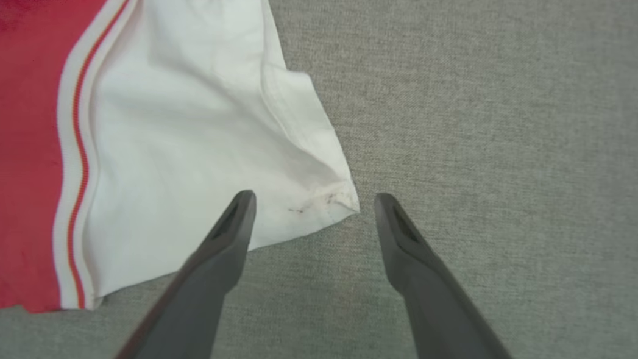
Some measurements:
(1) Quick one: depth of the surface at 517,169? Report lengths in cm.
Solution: 13.8 centimetres
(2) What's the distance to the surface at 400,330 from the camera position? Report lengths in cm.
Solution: 13.3 centimetres
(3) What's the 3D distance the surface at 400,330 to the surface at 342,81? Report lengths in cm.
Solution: 11.2 centimetres
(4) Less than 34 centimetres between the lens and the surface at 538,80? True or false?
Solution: True
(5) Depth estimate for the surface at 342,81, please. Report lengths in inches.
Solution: 5.3 inches
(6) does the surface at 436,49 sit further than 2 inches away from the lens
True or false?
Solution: True
